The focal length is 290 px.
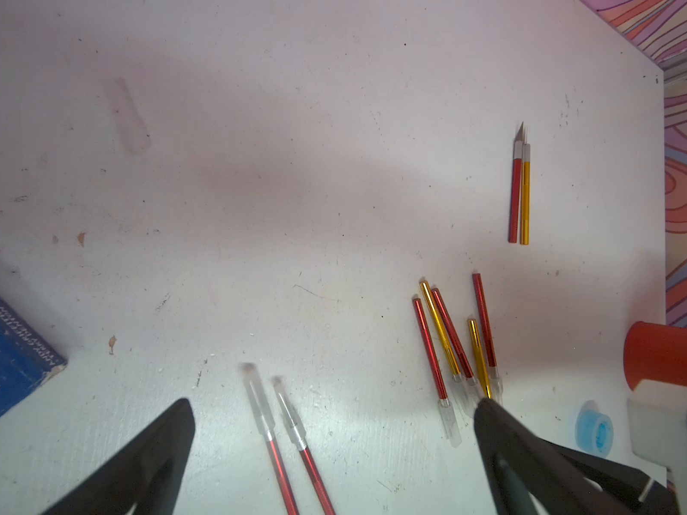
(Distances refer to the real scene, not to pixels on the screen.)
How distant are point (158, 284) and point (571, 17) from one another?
0.608 meters

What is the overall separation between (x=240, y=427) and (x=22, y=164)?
20.3 centimetres

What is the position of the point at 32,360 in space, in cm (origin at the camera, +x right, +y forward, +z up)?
(-15.7, 14.0, -4.9)

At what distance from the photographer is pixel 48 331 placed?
6.29 inches

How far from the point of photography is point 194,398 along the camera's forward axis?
0.193m

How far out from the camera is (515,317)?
342 mm

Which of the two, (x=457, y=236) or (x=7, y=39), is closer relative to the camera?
(x=7, y=39)

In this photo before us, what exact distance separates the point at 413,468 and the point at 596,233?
0.398 metres

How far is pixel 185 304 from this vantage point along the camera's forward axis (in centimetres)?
19.2

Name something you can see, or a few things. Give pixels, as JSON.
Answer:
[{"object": "blue tape ring", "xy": [595, 430]}]

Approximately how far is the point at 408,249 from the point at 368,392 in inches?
4.96

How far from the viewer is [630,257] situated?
468 mm

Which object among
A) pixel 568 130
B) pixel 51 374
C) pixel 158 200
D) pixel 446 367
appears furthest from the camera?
pixel 568 130

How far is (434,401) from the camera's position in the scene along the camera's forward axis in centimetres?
28.6

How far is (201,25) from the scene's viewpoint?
20.1 cm

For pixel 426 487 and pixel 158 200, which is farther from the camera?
pixel 426 487

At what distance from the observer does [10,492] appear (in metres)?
0.151

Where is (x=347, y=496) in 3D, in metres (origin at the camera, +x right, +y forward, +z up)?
(0.002, 0.241, -0.185)
